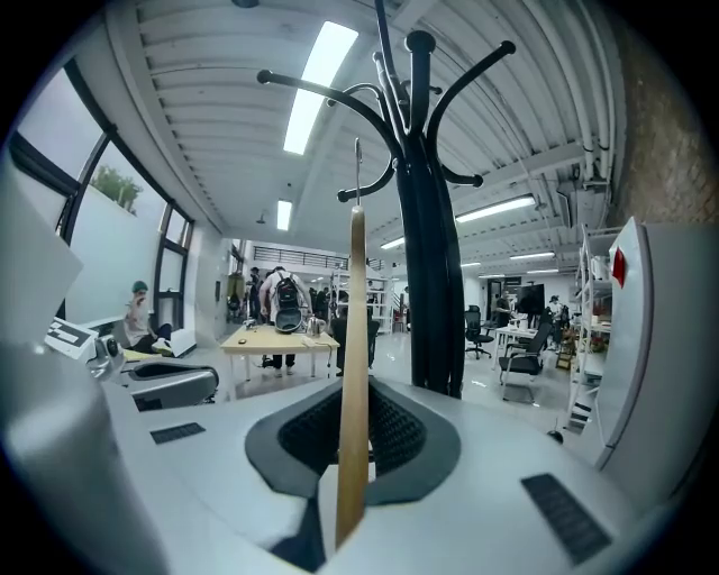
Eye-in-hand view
the rack seen at (421,224) vs point (517,268) closest: the rack seen at (421,224)
distance from camera to point (321,277): 14.8 feet
shallower of point (455,239) and point (479,320): point (455,239)
range to point (302,363): 8.6 feet
depth to point (294,163): 6.0 feet
